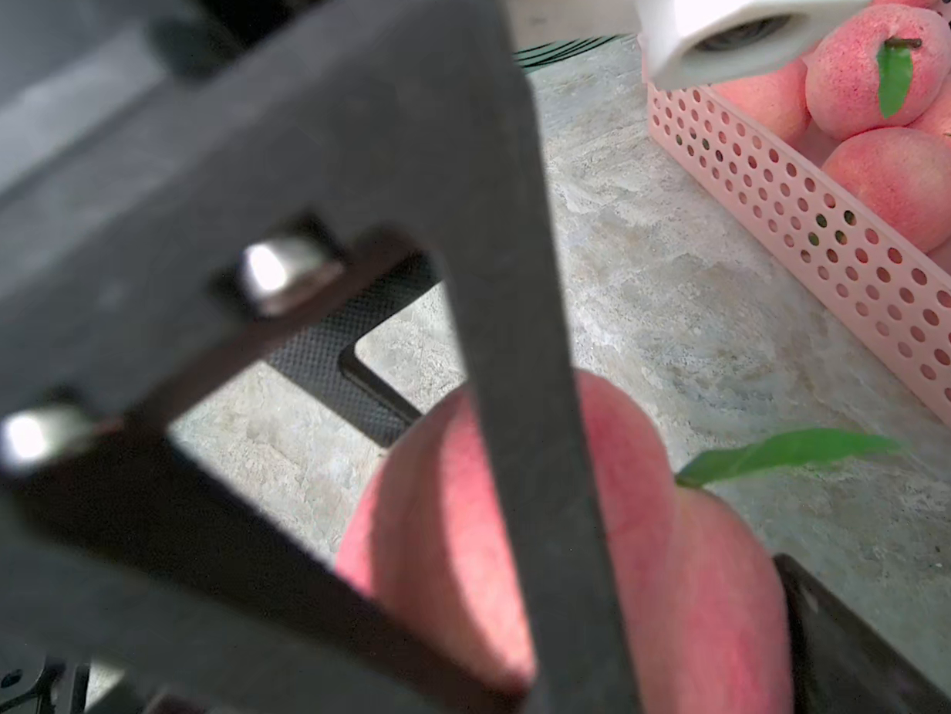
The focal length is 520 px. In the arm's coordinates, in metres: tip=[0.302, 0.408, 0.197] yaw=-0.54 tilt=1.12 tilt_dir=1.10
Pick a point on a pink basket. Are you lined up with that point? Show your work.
Pink basket: at (877, 279)
Spot straight below the gripper: (570, 664)
Error right in the picture ≈ 0.179 m
Error up in the picture ≈ 0.159 m
Picture right, in the arm's axes = (cos(yaw), sin(yaw)) = (cos(-0.54), sin(-0.54)) = (0.858, -0.514)
Picture up, in the arm's axes = (-sin(yaw), cos(yaw)) = (0.514, 0.858)
Move = error right × picture right + error up × picture up = 0.179 × (0.858, -0.514) + 0.159 × (0.514, 0.858) = (0.235, 0.044) m
Goal = tip + move = (0.302, 0.408) + (0.235, 0.044) = (0.537, 0.452) m
Distance to move = √(0.235² + 0.044²) = 0.239 m
Lined up (within 0.02 m)? 0.239 ≥ 0.02, so no
